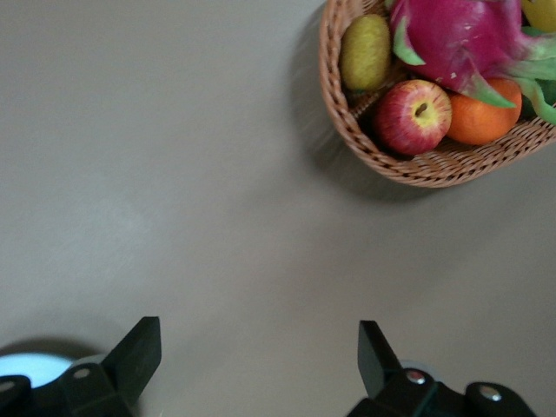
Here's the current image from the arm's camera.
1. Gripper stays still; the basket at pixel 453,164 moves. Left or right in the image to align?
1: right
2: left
2
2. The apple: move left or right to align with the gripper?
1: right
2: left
2
